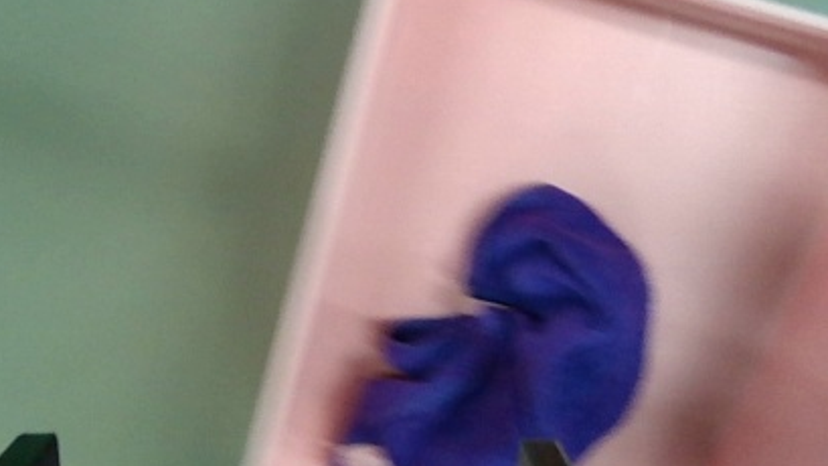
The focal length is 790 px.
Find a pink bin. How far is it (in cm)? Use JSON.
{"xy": [786, 159], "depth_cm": 36.6}
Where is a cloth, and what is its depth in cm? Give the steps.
Location: (539, 361)
Edge pixels: (436, 316), (583, 453)
Size in the image = sqrt((583 - 436)**2 + (453 - 316)**2) = 201 px
True size ~ 9.2 cm
Distance from the camera = focal length * true size / size in the image = 790 * 9.2 / 201 = 36.2 cm
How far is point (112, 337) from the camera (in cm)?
42.5
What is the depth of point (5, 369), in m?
0.437
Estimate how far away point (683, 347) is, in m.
0.397
